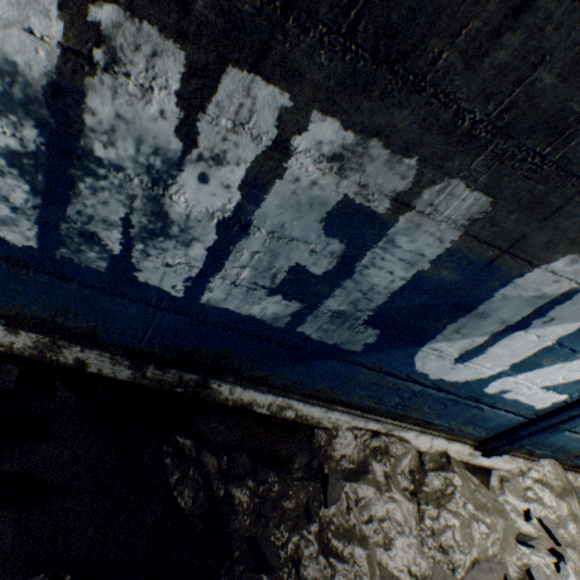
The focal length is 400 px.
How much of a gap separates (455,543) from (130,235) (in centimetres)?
257

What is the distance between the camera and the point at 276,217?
1.46 metres

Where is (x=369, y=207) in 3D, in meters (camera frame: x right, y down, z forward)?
(0.28, -0.30, 1.43)

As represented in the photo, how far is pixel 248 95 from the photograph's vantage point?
1.11 m

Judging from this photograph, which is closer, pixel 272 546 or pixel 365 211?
pixel 365 211

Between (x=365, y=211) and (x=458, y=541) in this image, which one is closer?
(x=365, y=211)

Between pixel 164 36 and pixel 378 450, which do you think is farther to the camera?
pixel 378 450

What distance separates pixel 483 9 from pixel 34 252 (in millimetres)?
1701

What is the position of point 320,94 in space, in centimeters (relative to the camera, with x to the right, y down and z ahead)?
(8, -56, 112)

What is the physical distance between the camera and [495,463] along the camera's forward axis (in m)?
3.19

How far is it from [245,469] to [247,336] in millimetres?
710

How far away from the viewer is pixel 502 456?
319 centimetres

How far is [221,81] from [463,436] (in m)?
2.85

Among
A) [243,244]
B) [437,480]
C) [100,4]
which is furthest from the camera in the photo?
[437,480]

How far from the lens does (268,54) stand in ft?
3.39

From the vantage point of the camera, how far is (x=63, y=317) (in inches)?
74.8

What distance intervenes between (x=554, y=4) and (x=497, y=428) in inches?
103

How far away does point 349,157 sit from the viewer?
1276 mm

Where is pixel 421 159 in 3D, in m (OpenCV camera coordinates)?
(0.42, -0.42, 1.29)

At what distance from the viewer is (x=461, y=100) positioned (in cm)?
115

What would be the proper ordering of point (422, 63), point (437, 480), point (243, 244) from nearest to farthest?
1. point (422, 63)
2. point (243, 244)
3. point (437, 480)

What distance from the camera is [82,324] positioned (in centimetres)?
194

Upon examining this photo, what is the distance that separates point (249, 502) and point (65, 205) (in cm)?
168
